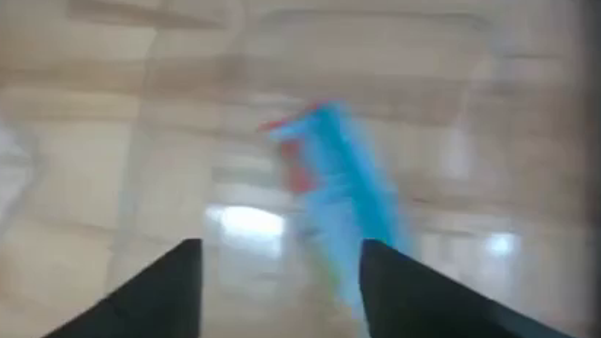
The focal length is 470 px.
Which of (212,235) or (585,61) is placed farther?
(585,61)

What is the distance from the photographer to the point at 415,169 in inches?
9.87

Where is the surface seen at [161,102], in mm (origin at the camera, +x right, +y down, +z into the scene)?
(-80, -38, 266)

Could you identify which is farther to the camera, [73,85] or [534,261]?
[73,85]

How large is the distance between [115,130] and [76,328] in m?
0.220

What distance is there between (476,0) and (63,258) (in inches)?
10.53

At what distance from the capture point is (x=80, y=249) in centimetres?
24.2

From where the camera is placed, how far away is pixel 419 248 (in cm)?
23.9

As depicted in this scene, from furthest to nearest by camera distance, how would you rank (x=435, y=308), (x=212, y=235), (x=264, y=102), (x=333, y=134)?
1. (x=264, y=102)
2. (x=212, y=235)
3. (x=333, y=134)
4. (x=435, y=308)

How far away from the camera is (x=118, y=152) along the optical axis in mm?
258

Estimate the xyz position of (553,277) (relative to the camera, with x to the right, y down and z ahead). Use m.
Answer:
(0.115, 0.050, 0.234)

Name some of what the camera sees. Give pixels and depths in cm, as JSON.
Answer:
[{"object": "blue bar", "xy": [343, 226], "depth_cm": 20.7}]

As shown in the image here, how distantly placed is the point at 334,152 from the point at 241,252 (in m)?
0.071

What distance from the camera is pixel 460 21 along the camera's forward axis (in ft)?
0.901

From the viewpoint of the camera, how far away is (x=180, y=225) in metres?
0.245

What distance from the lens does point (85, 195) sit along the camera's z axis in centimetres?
25.1

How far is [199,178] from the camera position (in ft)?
0.826
